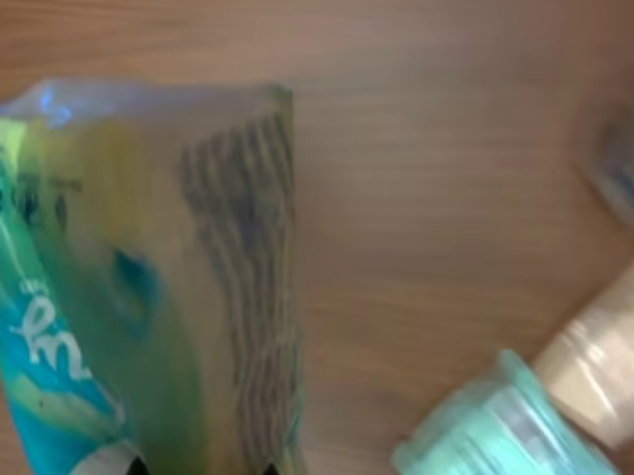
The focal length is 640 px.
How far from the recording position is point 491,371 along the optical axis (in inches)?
13.00

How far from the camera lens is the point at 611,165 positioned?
0.324m

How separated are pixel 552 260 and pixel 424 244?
0.202ft

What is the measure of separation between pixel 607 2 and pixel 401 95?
3.96 inches

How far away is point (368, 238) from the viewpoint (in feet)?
1.052

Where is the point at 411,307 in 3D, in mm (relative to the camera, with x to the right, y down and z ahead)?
(45, 35, 326)

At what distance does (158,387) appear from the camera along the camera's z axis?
7.1 centimetres

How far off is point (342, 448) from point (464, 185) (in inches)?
5.75

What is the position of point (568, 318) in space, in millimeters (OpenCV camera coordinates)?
(121, 40, 331)

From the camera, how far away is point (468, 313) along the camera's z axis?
0.328 m

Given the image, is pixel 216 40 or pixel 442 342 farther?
pixel 442 342

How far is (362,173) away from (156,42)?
11.8 cm

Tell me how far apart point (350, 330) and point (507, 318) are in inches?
3.03

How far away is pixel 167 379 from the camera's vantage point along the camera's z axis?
7.1 centimetres

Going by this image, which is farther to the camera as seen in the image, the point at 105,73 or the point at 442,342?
the point at 442,342

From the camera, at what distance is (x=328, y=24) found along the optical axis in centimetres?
30.9

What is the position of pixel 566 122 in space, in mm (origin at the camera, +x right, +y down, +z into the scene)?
(115, -54, 321)

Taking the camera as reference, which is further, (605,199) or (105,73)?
(605,199)

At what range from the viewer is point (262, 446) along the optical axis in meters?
0.083

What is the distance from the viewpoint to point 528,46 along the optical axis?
0.316m

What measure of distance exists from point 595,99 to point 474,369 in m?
0.141
